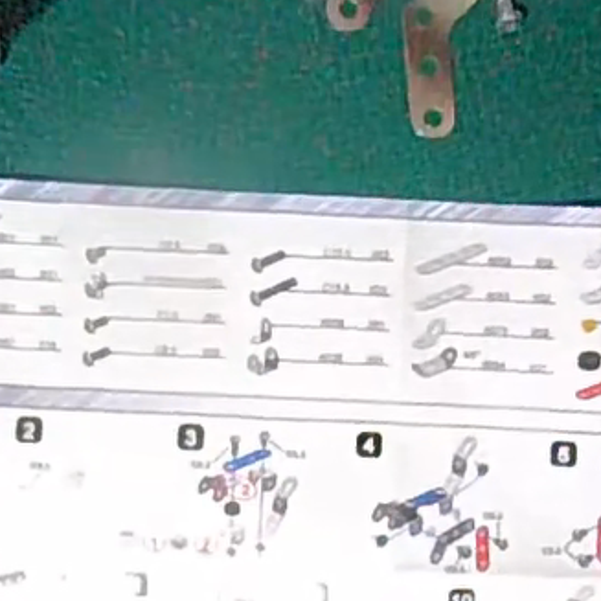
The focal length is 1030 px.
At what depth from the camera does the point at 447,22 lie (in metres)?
0.231

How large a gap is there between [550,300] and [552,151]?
3.3cm

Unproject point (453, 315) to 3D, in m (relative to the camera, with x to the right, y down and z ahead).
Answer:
(0.034, 0.003, 0.232)

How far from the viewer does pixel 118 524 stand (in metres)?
0.232

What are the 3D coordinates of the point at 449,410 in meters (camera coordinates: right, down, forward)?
(0.034, 0.025, 0.232)

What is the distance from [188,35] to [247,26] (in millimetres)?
13

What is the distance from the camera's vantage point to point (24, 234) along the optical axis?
23.3 centimetres

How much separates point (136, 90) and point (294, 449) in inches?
3.48

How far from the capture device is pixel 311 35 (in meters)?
0.235

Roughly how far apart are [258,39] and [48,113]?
0.050 metres

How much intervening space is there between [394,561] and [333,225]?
3.02 inches

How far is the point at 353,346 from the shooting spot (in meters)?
0.232

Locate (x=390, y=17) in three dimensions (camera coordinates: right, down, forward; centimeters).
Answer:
(2.0, -6.3, 23.3)

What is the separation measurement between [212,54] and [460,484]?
0.368 ft

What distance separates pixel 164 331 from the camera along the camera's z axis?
23.4 cm

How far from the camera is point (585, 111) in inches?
9.01

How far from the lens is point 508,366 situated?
0.231m

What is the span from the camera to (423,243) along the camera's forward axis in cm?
23.2
